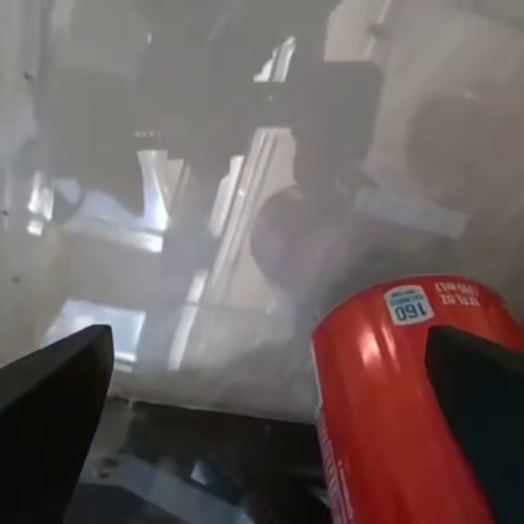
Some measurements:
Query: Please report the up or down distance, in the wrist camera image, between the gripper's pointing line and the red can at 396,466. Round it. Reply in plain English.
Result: I'd say 2 cm down.
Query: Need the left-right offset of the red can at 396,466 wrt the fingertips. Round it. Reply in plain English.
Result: I'd say 3 cm to the right.
